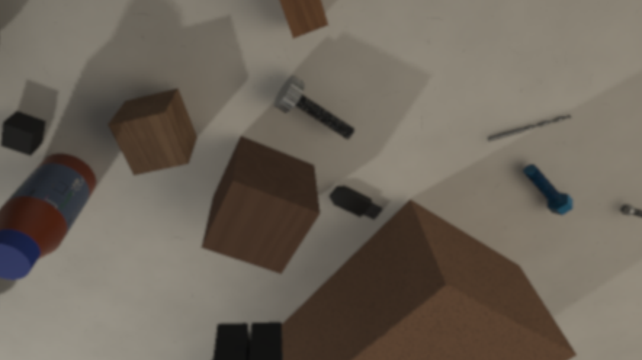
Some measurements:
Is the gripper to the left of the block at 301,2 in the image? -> yes
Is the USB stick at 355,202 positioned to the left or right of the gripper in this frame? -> Hmm, right.
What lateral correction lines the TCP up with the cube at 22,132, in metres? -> It comes to 0.164 metres left.
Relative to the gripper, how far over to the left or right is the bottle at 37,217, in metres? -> 0.143 metres left, approximately.
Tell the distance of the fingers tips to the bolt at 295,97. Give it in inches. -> Approximately 7.2 inches.
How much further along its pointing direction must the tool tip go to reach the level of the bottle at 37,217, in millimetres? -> 138 millimetres ahead.
